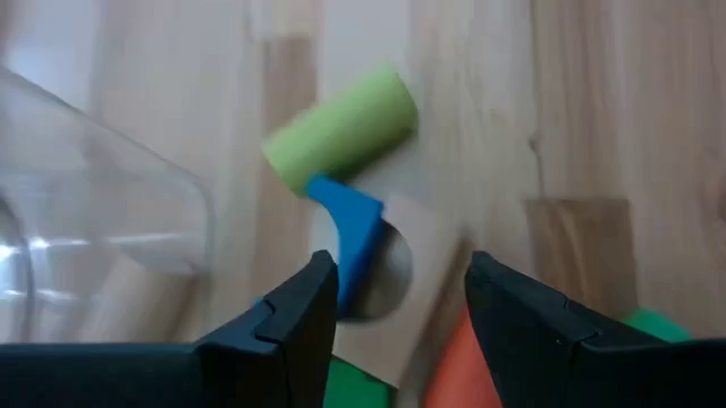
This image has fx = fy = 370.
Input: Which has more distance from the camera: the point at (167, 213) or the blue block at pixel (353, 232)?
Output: The point at (167, 213).
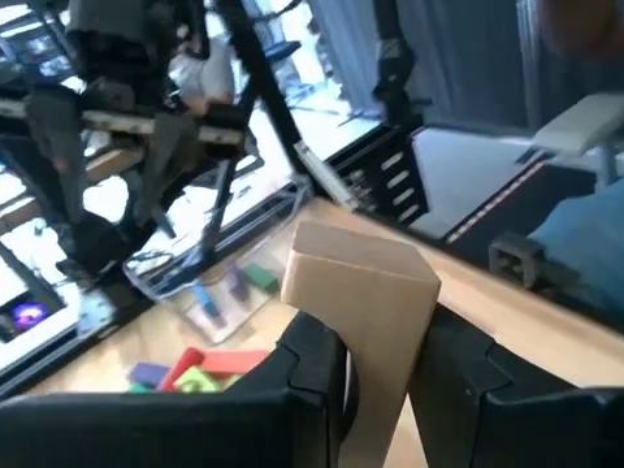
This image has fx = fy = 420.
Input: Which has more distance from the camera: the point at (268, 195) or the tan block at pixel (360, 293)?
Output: The point at (268, 195).
